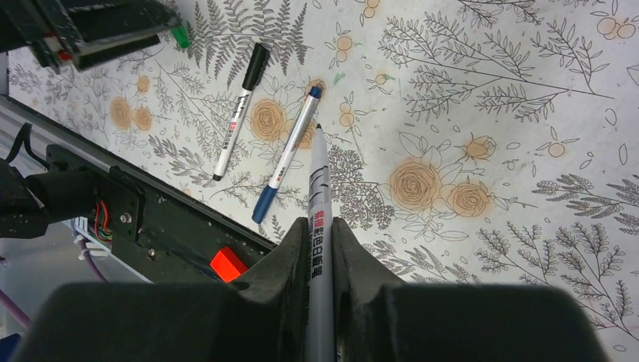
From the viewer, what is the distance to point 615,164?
0.204 meters

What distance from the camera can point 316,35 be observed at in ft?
0.896

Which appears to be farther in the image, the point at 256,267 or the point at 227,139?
the point at 227,139

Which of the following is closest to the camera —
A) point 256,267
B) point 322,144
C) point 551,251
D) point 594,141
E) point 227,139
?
point 256,267

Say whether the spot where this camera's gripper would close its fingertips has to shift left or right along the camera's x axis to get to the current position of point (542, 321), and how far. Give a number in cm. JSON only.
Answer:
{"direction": "right", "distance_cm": 2.2}

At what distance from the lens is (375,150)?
0.881 ft

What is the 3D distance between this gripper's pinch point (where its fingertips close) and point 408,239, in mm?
143

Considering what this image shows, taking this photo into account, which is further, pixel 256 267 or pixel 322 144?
pixel 322 144

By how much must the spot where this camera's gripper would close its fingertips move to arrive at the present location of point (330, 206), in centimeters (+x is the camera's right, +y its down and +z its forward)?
(0.4, -0.9, -1.1)

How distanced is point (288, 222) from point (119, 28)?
209mm

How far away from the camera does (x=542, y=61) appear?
0.692ft

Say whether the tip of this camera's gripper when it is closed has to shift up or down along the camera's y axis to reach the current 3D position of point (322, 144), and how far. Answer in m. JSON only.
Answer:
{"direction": "up", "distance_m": 0.039}

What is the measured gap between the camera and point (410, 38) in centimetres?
24.3

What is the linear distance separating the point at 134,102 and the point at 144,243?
0.176m

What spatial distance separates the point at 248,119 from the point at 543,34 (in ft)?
0.798

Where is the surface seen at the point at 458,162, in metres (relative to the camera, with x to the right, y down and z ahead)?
(0.102, -0.017, 0.243)

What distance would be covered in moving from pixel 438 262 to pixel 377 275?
0.202 metres

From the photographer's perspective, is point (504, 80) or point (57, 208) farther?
point (57, 208)

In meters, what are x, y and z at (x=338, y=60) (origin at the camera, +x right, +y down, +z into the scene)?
(0.013, -0.102, 0.269)

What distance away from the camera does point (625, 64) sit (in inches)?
7.65

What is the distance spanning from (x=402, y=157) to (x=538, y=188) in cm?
9.6

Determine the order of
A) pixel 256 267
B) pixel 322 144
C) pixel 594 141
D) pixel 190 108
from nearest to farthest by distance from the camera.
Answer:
pixel 256 267, pixel 322 144, pixel 594 141, pixel 190 108

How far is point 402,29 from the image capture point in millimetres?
244

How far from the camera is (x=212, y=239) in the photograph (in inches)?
14.34

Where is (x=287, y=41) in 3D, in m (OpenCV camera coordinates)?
(-0.031, -0.126, 0.285)

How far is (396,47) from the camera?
247 millimetres

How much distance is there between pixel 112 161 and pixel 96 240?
134mm
